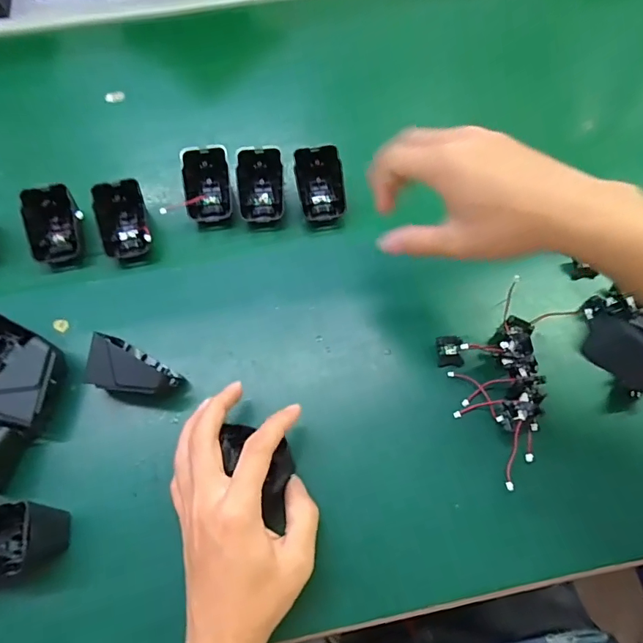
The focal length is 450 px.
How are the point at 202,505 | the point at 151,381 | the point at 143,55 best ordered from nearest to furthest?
1. the point at 202,505
2. the point at 151,381
3. the point at 143,55

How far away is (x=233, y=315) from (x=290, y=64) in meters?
0.763

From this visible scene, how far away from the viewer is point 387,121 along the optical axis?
41.31 inches

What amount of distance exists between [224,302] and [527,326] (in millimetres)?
253

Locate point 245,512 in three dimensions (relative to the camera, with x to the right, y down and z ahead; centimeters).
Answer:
(-4.5, 11.4, 26.8)

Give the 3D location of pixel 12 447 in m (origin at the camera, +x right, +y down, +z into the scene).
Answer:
(-0.227, 0.092, 0.330)

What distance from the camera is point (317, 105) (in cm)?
100.9

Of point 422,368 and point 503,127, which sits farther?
point 503,127

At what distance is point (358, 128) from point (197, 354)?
85.9cm

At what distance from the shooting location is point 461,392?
355 millimetres

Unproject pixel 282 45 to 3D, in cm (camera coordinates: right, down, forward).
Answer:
(-7.9, -55.9, 90.8)

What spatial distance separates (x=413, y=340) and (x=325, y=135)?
81.4 centimetres

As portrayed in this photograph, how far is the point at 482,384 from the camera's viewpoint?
1.151 ft

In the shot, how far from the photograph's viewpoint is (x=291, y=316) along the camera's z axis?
1.277ft

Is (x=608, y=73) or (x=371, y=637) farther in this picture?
(x=608, y=73)

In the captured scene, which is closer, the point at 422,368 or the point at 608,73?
the point at 422,368

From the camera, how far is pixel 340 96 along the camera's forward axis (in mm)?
1002

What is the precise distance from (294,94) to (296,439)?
2.850 feet

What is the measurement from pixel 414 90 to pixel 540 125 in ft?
0.923

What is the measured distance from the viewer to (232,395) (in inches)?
12.53

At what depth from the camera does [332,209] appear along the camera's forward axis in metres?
0.434

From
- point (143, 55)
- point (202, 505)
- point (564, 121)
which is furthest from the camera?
point (564, 121)

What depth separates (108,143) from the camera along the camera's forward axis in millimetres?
821
